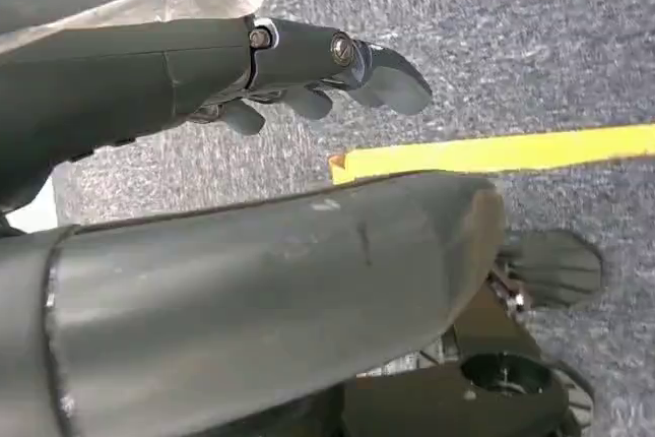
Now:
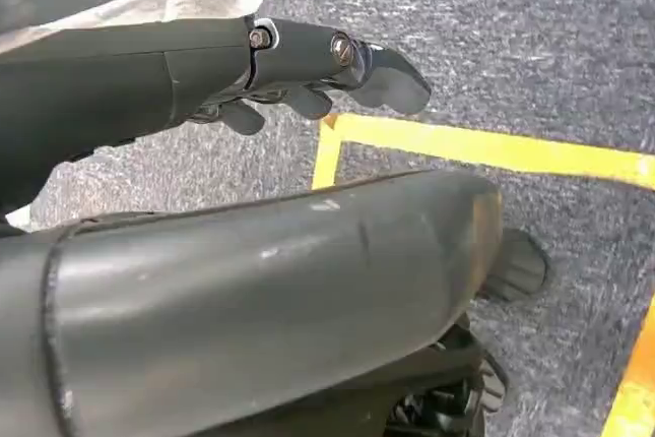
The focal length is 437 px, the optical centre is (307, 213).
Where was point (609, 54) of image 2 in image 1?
[606, 31]
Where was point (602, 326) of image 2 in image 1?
out of view
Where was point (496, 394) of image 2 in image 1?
[584, 407]
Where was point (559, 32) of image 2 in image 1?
[547, 23]
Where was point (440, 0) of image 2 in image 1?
[419, 21]
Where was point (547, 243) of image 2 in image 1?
[595, 235]
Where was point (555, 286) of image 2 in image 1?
[616, 278]
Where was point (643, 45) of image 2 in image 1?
[638, 14]
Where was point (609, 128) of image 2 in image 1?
[627, 104]
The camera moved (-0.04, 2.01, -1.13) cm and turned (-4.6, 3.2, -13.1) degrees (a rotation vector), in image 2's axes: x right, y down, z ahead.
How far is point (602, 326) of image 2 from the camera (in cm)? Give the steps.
In image 1: out of view, so can't triangulate
Estimated depth ~ 52.4 cm
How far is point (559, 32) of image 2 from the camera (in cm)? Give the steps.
In image 1: (547, 23)
Lens distortion: small
With the camera's turn undone = (547, 23) rotated by (4.6, -3.2, 13.1) degrees = (564, 45)
Parallax in y = 45 - 32 = 13 px
Pixels from centre = 45 - 213 = -168 px
Depth = (focal length * move down - pixels from centre * move ahead) / parallax = (437 * 2.01 - (-168) * (-1.13)) / 13 = (878.37 - 189.84) / 13 = 688.53 / 13 = 53.0 cm
